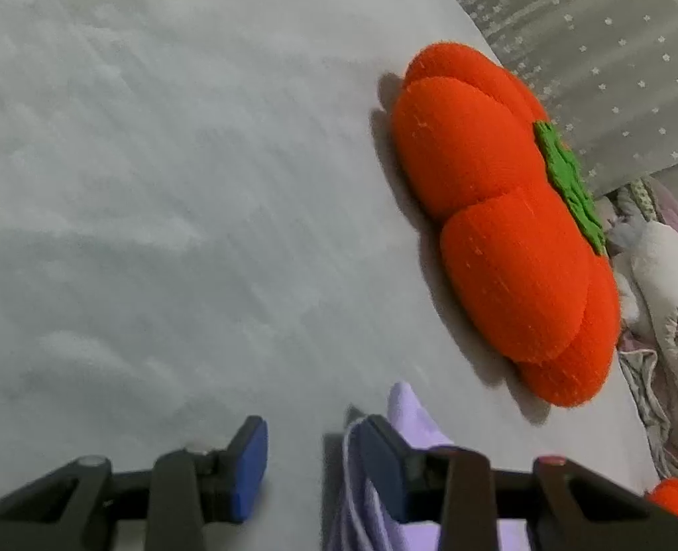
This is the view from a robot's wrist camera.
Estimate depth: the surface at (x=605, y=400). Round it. 71 cm
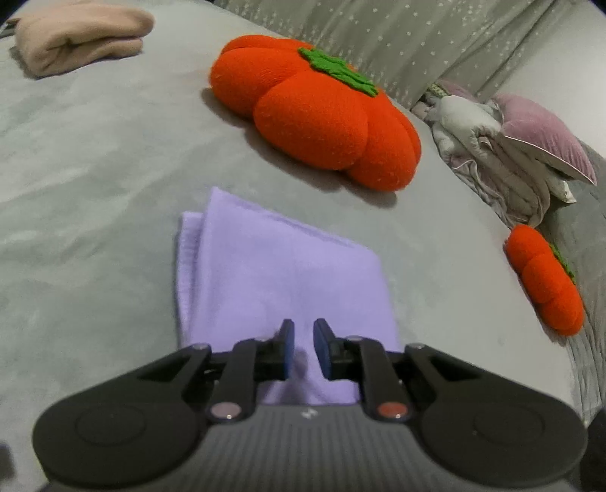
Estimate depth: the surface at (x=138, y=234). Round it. 18 cm
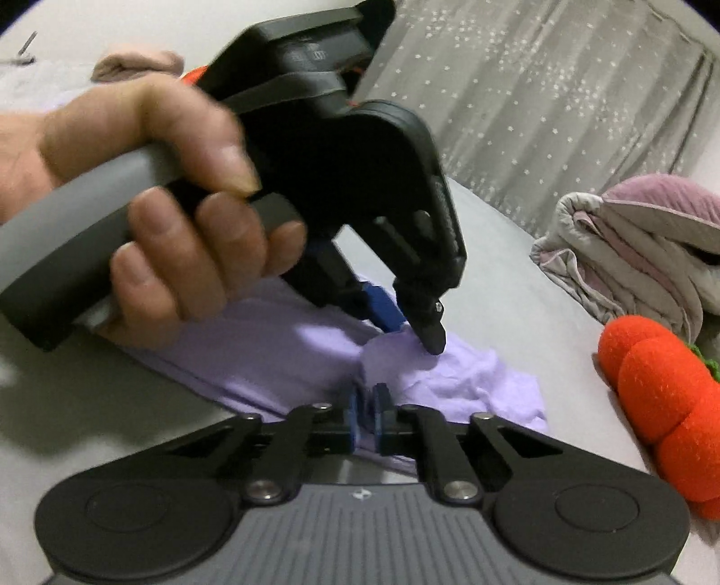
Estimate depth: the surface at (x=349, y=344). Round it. 19 cm
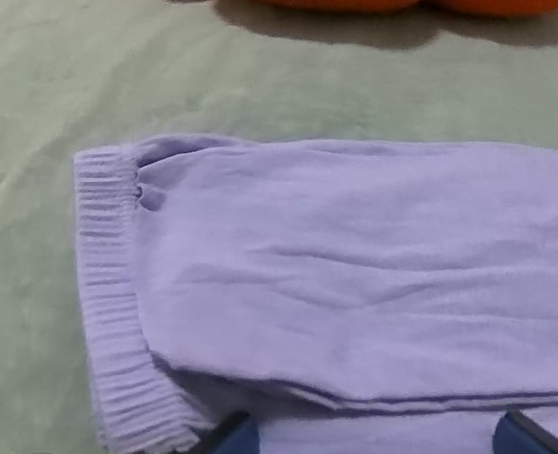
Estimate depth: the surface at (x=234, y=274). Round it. 17 cm
